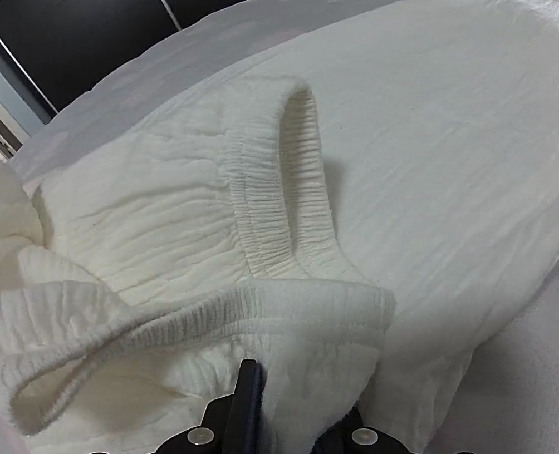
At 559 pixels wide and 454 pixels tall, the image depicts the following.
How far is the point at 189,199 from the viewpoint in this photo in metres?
0.15

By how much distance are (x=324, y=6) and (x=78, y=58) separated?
1.28 metres

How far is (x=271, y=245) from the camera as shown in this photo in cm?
13.8

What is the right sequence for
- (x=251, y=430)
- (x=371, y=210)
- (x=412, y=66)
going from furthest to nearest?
1. (x=412, y=66)
2. (x=371, y=210)
3. (x=251, y=430)

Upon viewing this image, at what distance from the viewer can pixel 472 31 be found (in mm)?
259

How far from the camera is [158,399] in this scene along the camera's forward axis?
11.2 centimetres

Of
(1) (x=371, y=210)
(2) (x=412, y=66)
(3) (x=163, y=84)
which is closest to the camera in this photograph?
(1) (x=371, y=210)

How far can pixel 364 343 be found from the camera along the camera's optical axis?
0.341ft

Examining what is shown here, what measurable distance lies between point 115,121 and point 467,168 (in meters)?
0.37

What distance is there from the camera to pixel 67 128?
1.509 ft

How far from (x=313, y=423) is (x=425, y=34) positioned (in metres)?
0.34

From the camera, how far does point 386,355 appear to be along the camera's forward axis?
0.349 feet

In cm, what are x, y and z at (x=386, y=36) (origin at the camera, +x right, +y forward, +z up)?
(10.0, 28.7, 18.8)

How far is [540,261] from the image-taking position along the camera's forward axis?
11.2 centimetres

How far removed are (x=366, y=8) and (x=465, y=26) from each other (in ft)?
0.45

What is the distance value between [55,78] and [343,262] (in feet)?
5.31

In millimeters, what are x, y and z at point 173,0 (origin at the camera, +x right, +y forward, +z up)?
(-432, 1174, 974)

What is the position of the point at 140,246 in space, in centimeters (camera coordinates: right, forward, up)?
(-6.6, 15.6, -0.8)

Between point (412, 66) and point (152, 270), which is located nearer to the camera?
point (152, 270)

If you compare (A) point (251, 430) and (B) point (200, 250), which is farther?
(B) point (200, 250)

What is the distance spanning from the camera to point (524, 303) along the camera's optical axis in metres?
0.11

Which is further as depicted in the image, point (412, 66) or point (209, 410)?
point (412, 66)
